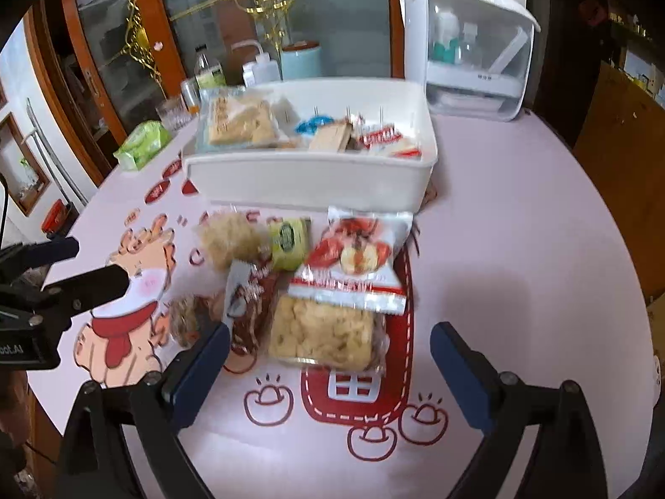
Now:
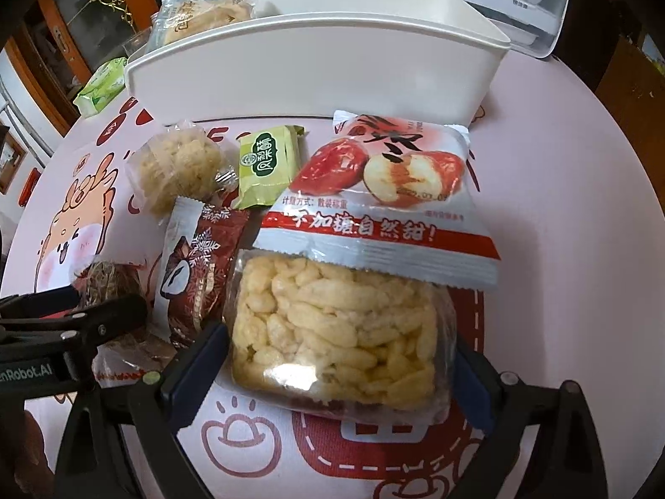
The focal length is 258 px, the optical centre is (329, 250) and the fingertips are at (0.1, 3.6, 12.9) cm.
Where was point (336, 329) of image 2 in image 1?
[323, 327]
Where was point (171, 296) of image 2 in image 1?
[235, 317]
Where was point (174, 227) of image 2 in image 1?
[233, 278]
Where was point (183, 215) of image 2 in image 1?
[238, 271]
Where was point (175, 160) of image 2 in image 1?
[231, 237]
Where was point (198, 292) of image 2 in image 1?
[252, 314]
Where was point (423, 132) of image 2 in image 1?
[375, 229]
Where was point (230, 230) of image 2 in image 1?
[269, 282]
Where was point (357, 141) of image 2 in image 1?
[338, 238]
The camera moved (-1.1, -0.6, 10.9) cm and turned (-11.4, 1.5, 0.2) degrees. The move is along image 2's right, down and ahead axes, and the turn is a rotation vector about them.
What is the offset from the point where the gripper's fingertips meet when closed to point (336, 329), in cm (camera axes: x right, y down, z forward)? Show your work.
Same point in image 1: (323, 327)
Lens distortion: too large to triangulate
Depth by eye ≈ 8.8 cm
Right of the camera = (x − centre x) × depth / focal length = (336 − 329) × 8.8 / 258 = 0.2 cm
Down from the camera = (y − centre y) × depth / focal length = (329 − 250) × 8.8 / 258 = 2.7 cm
Offset = (right, down, depth) − fingertips = (0.2, 2.7, 8.8) − (0.1, 3.6, 12.9) = (0.1, -0.9, -4.1) cm
Would closing now pinch that exact spot? no
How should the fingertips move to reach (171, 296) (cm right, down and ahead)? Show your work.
Same point in image 1: (235, 317)
Lens distortion: too large to triangulate
Depth by eye ≈ 10.9 cm
Right of the camera ≈ -7.8 cm
Down from the camera ≈ 2.3 cm
Offset = (right, down, depth) − fingertips = (-7.8, 2.3, 10.9) − (0.1, 3.6, 12.9) = (-7.9, -1.3, -2.0) cm
Would closing now pinch that exact spot? no
